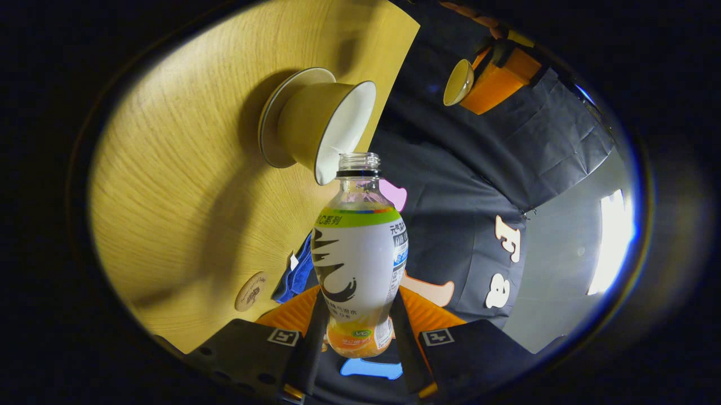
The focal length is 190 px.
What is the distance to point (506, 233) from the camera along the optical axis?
782 mm

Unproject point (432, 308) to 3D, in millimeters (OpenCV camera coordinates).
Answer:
(45, 73, 91)

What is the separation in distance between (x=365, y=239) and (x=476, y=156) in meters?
1.032

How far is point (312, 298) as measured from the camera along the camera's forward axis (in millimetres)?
106

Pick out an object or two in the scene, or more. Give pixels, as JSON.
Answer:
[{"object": "wooden table", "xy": [186, 168]}, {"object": "round coaster", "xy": [251, 291]}, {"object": "teacup", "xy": [324, 126]}, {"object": "water bottle", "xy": [360, 253]}]

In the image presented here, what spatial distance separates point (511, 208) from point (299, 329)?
3.986ft

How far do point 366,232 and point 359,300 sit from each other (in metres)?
0.046

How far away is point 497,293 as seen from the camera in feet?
2.314

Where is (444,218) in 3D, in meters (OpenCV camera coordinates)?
(0.375, 0.060, 0.759)

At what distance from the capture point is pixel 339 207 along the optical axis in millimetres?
93

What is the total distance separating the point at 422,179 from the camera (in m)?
0.793

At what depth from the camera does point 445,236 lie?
73.7cm

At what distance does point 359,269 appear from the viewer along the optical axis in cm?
8.5

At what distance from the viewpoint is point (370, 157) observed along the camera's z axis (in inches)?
3.92

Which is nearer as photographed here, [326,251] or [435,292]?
[326,251]

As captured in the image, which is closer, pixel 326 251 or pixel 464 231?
pixel 326 251

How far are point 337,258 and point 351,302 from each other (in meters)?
0.035
